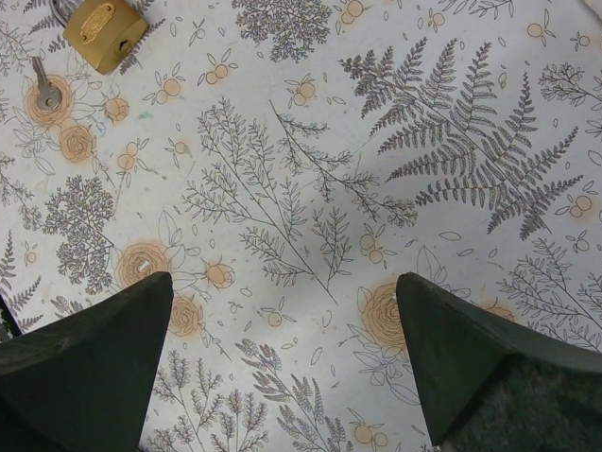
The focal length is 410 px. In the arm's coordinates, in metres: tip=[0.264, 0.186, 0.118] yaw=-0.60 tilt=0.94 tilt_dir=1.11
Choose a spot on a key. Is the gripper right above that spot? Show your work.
Key: pixel (50, 96)
Where the gripper would land: (319, 269)
Offset right in the picture ≈ -0.196 m
Offset up in the picture ≈ 0.127 m
Picture right, in the arm's axes = (cos(yaw), sin(yaw)) = (cos(-0.60), sin(-0.60)) = (0.825, -0.565)
Picture up, in the arm's axes = (-sin(yaw), cos(yaw)) = (0.565, 0.825)
Move = offset right · picture right + offset up · picture up = -0.196 · (0.825, -0.565) + 0.127 · (0.565, 0.825) = (-0.090, 0.216) m
Target = tip + move = (0.264, 0.186) + (-0.090, 0.216) = (0.174, 0.402) m
Length of the move = √((-0.090)² + 0.216²) = 0.234 m
Lined up (within 0.02 m)? 0.234 ≥ 0.02, so no
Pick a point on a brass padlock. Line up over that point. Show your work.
Brass padlock: pixel (106, 27)
Where the gripper would land: (319, 269)
Offset right in the picture ≈ -0.139 m
Offset up in the picture ≈ 0.163 m
Picture right, in the arm's axes = (cos(yaw), sin(yaw)) = (cos(-0.60), sin(-0.60)) = (0.825, -0.565)
Picture up, in the arm's axes = (-sin(yaw), cos(yaw)) = (0.565, 0.825)
Move = offset right · picture right + offset up · picture up = -0.139 · (0.825, -0.565) + 0.163 · (0.565, 0.825) = (-0.023, 0.213) m
Target = tip + move = (0.264, 0.186) + (-0.023, 0.213) = (0.241, 0.399) m
Length of the move = √((-0.023)² + 0.213²) = 0.214 m
Lined up before moving (within 0.02 m)? 0.214 ≥ 0.02, so no
